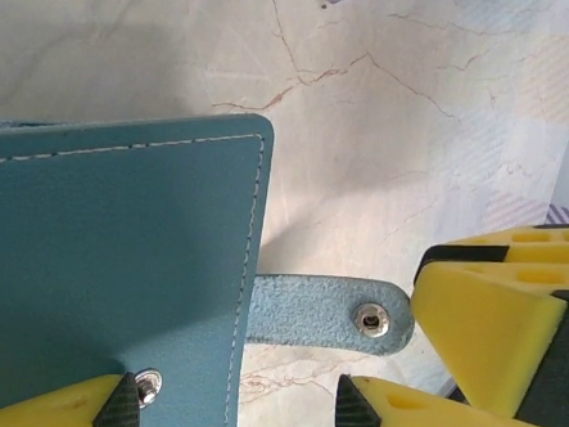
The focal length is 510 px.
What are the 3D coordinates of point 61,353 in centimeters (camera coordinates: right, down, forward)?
(-3.6, 2.2, 7.8)

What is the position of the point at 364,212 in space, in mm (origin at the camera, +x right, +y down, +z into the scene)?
(29, 0, 193)

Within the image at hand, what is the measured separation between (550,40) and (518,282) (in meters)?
0.278

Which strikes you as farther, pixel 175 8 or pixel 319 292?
pixel 319 292

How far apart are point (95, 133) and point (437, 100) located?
178 mm

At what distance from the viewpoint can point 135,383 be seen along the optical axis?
9.1 cm

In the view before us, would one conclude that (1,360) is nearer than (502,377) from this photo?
Yes

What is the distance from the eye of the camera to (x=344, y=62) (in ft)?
0.504

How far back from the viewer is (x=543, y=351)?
0.357 feet

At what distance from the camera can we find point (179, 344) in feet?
0.326

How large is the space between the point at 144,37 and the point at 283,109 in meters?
0.050

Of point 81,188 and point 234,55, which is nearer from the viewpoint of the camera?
point 81,188

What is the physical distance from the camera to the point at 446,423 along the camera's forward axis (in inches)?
2.87

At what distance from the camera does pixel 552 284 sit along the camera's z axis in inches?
4.63

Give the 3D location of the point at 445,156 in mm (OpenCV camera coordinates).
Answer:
(75, -27, 246)

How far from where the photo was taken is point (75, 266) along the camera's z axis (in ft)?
0.246

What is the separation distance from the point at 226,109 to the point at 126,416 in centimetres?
7.0

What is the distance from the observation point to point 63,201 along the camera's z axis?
2.76 inches

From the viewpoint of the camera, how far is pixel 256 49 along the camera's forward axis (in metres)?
0.121

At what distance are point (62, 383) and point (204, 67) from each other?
0.228 ft

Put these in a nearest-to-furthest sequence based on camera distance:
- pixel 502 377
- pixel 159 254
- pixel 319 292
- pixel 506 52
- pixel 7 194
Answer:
pixel 7 194
pixel 159 254
pixel 502 377
pixel 319 292
pixel 506 52

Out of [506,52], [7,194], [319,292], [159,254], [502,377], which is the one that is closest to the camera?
[7,194]
